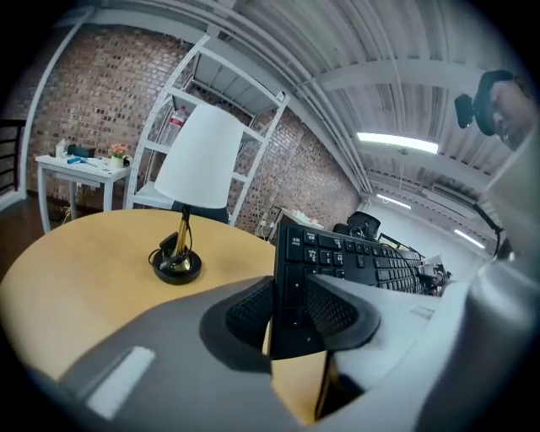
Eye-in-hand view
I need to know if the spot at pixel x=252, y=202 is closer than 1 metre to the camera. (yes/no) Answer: No
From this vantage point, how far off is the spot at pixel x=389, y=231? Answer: 4.07 metres
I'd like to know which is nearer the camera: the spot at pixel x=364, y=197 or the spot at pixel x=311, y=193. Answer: The spot at pixel x=311, y=193
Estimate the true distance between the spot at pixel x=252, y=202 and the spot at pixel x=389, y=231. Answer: 5.42 metres
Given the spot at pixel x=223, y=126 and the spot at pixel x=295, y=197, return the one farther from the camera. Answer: The spot at pixel x=295, y=197
